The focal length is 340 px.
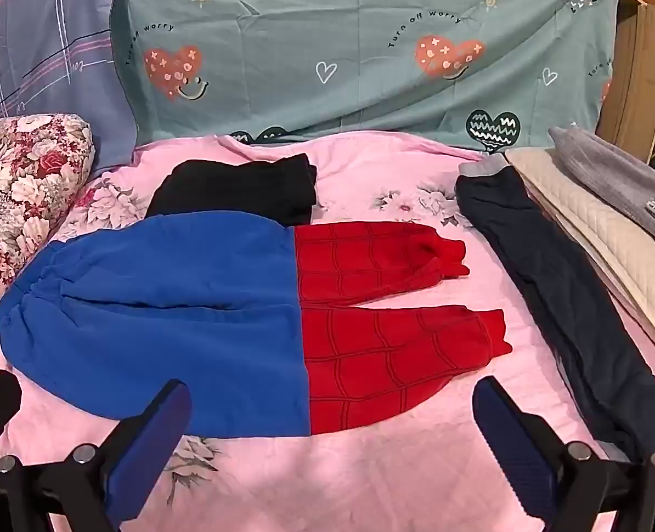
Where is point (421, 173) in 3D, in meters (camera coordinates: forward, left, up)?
(0.637, -0.185, 0.185)

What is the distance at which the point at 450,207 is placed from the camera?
1.844 ft

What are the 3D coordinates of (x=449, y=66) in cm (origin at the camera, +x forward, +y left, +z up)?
(60.0, -25.7, 43.3)

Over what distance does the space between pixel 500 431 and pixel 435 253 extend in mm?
361

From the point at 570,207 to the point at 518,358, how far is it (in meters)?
0.379

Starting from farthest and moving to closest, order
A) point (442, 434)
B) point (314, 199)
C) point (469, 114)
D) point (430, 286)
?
point (469, 114), point (314, 199), point (430, 286), point (442, 434)

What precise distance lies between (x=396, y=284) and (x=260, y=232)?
188 mm

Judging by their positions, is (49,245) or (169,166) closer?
(49,245)

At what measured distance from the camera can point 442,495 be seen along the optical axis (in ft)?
0.673

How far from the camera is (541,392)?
281 millimetres

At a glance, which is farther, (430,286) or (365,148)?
(365,148)

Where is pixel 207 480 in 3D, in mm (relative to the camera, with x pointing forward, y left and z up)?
(214, 96, -167)

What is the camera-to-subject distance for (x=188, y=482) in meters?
0.211

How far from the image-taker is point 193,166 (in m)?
0.552

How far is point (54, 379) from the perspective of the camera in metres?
0.263

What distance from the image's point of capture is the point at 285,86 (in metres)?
0.648

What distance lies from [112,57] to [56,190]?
293mm

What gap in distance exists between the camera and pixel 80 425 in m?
0.237

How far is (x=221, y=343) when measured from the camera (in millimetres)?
315

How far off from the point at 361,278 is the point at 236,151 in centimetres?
40.1

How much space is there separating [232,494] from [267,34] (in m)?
0.741

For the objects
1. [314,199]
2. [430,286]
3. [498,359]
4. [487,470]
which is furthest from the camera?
[314,199]

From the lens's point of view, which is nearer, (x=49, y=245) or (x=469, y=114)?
(x=49, y=245)
